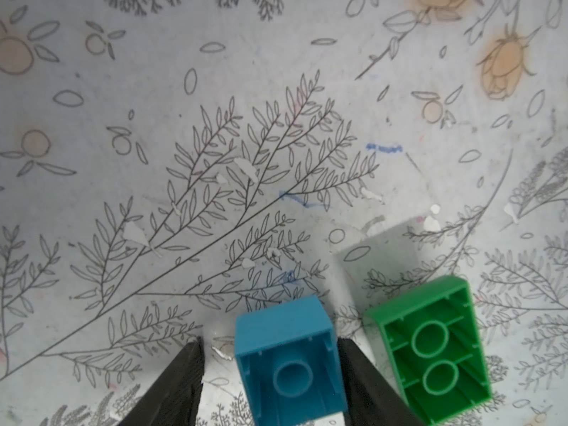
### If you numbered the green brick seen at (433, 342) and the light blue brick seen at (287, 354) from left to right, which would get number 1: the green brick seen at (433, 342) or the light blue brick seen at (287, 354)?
the light blue brick

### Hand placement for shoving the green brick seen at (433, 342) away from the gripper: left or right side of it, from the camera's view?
left

